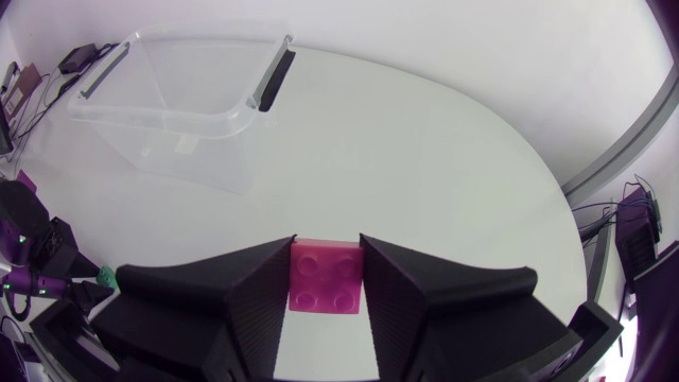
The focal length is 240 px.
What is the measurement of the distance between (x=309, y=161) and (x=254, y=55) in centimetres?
17.7

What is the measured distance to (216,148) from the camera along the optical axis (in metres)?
0.205

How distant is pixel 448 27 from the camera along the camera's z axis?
0.407 meters

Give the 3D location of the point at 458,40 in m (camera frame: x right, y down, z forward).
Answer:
(0.293, -0.314, 0.426)

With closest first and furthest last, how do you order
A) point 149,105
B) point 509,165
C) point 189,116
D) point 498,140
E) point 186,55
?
point 189,116 < point 186,55 < point 149,105 < point 509,165 < point 498,140

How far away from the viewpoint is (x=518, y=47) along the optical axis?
373 millimetres

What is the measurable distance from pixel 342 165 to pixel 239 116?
217 millimetres

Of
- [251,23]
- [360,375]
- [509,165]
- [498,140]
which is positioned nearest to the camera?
[360,375]

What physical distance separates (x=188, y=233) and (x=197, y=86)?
9.30 inches

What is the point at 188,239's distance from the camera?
280 millimetres

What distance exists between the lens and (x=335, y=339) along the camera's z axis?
0.803 feet

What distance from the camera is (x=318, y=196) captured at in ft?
1.106

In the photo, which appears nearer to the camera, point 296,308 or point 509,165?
point 296,308

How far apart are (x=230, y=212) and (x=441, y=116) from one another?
442 mm

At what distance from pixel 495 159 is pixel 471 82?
0.224 metres

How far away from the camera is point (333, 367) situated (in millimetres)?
225

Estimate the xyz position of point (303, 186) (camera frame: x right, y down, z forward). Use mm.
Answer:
(-37, 11, 342)

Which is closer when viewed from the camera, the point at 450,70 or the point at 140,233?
the point at 140,233

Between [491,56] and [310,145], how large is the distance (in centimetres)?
48.5

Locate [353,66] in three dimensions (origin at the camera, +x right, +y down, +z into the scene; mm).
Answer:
(54, -256, 506)

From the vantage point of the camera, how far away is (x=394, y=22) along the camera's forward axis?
1.434 ft

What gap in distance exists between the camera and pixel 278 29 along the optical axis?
0.846ft
